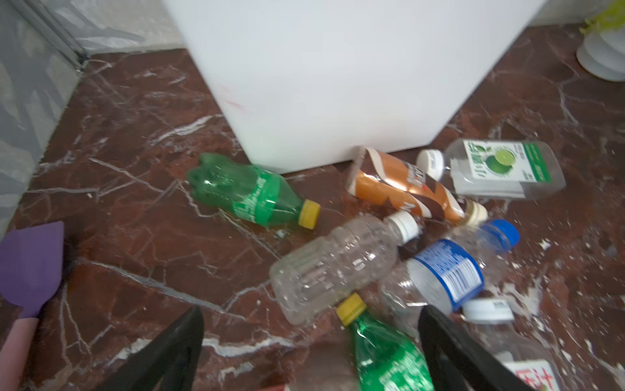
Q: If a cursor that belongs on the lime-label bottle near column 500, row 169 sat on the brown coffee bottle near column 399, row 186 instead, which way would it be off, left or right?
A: Left.
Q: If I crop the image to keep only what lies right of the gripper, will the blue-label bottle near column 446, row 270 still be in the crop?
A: Yes.
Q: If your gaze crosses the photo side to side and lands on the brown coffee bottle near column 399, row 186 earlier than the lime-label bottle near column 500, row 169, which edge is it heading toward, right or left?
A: Right.
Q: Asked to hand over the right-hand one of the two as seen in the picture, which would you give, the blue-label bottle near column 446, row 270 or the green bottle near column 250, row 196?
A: The blue-label bottle.
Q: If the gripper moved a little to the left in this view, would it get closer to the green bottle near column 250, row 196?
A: Yes.
